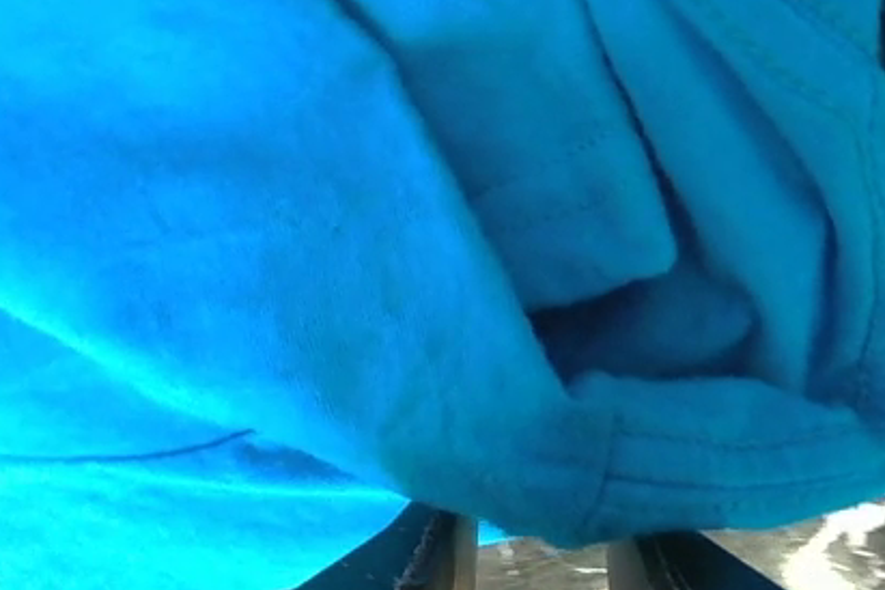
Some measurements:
The cloth located at (304,190) closer than 5 centimetres to the fingertips? True or false?
false
